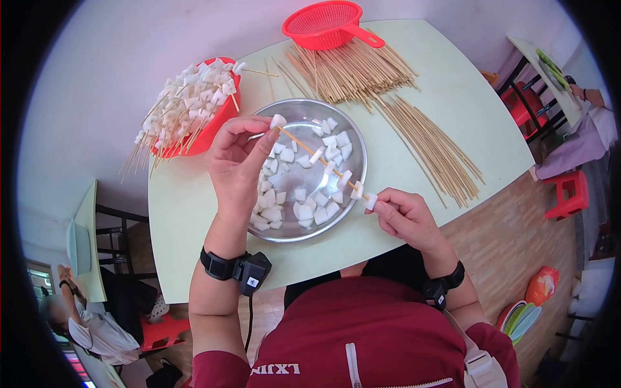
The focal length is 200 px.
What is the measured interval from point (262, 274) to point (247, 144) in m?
0.171

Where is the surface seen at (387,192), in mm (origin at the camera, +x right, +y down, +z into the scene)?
(87, 3, 250)

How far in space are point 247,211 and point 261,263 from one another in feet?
0.239

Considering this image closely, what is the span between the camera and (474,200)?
0.292 meters

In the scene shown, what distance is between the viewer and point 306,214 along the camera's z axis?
1.012ft

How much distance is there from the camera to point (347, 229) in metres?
0.307

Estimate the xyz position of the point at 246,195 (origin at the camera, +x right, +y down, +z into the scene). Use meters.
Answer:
(-0.081, 0.006, 0.207)

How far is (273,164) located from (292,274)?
0.191 m

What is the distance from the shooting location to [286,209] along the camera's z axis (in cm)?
33.8

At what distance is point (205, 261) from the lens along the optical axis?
0.733 feet

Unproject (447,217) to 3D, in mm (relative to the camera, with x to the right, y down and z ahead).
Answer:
(220, 47, 294)

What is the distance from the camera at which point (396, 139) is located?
339 mm

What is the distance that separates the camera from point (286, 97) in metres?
0.389

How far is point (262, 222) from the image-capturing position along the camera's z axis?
0.303m

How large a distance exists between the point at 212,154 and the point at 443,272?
0.359 m

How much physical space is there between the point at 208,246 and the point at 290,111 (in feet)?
0.878

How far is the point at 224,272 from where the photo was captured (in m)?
0.228

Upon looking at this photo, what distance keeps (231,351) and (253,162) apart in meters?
0.257
